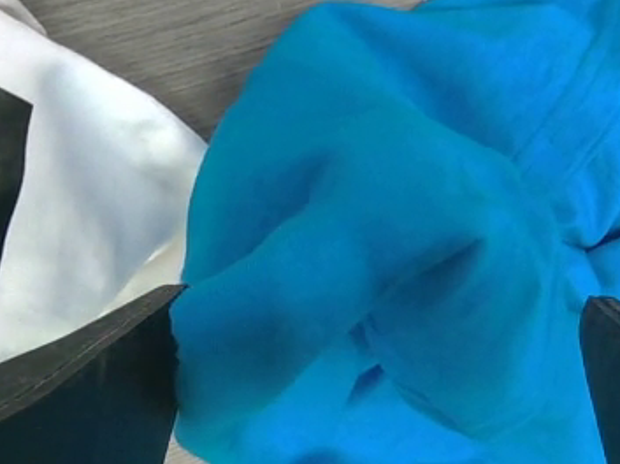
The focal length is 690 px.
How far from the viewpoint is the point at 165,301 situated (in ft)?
0.47

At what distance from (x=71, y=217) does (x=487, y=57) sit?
0.488ft

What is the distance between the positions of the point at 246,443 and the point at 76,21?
6.53 inches

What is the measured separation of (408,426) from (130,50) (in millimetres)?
182

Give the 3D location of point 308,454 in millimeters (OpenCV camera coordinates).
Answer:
(0, 87, 270)

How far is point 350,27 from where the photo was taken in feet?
0.80

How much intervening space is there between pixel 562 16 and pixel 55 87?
184mm

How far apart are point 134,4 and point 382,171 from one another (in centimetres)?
15.3

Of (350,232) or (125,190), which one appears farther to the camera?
(125,190)

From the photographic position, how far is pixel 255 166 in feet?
0.59

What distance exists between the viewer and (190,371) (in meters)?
0.14

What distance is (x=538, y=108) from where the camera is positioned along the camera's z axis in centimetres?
24.2

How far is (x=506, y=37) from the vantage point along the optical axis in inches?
9.68

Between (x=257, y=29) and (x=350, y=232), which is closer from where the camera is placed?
(x=350, y=232)

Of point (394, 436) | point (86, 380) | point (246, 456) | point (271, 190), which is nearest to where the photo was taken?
point (86, 380)

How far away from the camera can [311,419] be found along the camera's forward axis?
0.26 m

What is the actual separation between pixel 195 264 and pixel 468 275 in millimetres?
72

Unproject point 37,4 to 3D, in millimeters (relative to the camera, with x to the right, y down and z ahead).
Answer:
(-97, -82, 260)

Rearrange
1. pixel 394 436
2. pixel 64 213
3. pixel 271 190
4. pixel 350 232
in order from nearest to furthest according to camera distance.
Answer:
1. pixel 350 232
2. pixel 271 190
3. pixel 64 213
4. pixel 394 436

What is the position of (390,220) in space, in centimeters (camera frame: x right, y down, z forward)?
(1.7, -0.2, 14.6)

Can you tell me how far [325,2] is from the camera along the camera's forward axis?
248mm

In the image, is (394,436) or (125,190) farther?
(394,436)

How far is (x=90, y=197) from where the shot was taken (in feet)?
0.70
